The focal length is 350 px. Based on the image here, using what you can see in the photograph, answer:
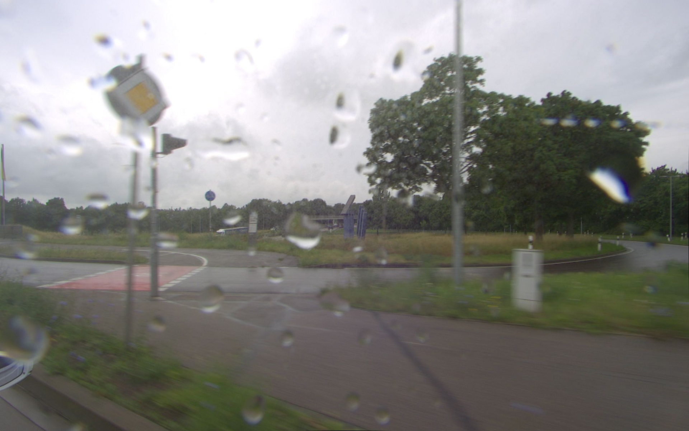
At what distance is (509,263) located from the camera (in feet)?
55.9

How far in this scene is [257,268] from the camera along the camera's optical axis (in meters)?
14.3

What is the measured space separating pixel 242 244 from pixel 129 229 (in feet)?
35.0

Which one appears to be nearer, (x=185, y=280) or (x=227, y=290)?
(x=227, y=290)

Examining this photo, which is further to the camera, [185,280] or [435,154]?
[435,154]

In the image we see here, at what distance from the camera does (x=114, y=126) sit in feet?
11.5

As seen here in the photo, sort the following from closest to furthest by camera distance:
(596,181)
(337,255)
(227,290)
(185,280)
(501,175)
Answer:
(227,290)
(185,280)
(337,255)
(501,175)
(596,181)

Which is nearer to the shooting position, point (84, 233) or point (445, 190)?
point (445, 190)

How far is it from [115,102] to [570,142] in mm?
31629

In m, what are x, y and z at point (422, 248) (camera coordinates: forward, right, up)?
(18.69, 4.12, -1.32)

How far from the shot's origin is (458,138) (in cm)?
736

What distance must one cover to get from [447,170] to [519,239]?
10.2 meters

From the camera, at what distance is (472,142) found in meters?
16.8

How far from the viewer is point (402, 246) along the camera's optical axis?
19.1m

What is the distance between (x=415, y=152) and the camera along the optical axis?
19910mm

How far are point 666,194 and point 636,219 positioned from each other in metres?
15.4

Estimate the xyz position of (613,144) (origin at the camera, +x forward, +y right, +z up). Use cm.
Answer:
(2171, 1652, 460)

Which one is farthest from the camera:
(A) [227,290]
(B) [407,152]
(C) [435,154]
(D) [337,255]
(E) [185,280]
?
(C) [435,154]

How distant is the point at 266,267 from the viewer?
1395 cm

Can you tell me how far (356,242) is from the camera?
2103 centimetres

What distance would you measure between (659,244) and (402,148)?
4798 centimetres

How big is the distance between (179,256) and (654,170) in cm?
9504

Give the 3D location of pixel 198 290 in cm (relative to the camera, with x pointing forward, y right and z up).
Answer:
(870, -360, -161)
